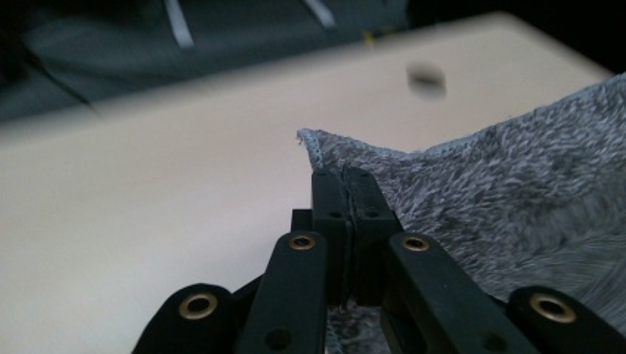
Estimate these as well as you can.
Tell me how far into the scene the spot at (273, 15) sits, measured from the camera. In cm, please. approx. 178.5 cm
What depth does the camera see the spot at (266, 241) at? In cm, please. approx. 25.5 cm
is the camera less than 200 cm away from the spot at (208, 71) yes
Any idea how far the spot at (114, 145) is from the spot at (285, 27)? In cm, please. approx. 162.2 cm
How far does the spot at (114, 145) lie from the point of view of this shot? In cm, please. approx. 30.1 cm
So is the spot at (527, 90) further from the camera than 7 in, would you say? yes
